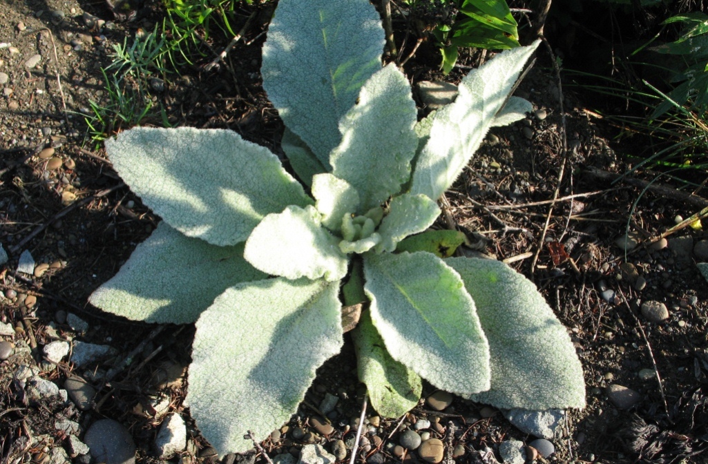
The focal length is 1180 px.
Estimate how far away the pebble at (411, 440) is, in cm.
102.6
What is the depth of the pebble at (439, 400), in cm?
104.6
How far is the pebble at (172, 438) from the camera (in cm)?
101.2
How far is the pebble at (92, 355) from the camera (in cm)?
105.2
